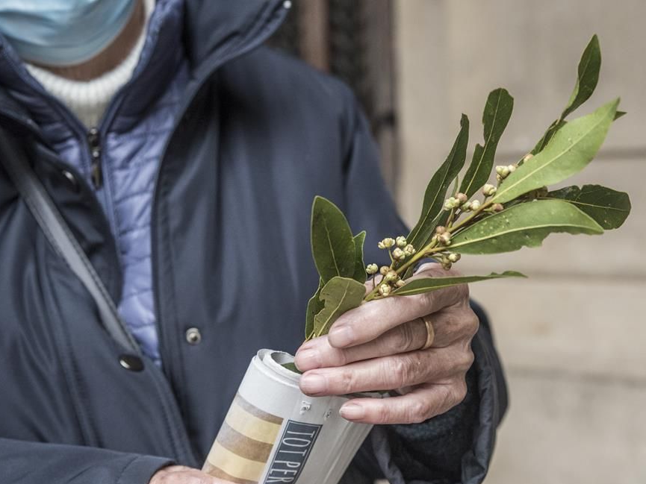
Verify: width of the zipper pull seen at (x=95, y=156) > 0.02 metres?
No.

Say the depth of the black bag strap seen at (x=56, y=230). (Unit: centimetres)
It's roughly 88.9 centimetres from the lens.

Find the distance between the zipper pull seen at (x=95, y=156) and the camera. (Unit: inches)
Around 35.9 inches.

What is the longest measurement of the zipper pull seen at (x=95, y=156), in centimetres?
Estimated 4.1 centimetres.

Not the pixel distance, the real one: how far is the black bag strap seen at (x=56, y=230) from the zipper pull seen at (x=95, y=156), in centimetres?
My estimate is 6.1 centimetres.

